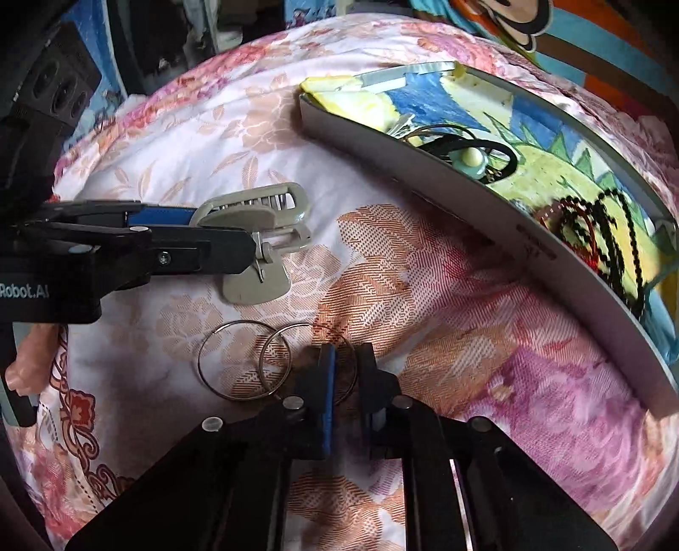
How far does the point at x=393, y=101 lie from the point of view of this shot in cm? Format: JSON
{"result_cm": 18.7}
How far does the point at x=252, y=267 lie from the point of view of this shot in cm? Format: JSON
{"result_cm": 12.2}
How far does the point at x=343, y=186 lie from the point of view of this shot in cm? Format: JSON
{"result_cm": 15.4}
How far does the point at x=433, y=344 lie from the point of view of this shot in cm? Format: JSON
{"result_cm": 10.5}
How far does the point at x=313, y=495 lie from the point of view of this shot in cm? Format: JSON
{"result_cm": 6.7}
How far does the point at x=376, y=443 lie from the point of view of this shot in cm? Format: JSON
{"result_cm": 6.6}
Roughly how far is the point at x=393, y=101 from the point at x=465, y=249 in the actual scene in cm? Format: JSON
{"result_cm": 15.4}
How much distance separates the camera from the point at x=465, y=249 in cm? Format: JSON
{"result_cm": 13.7}
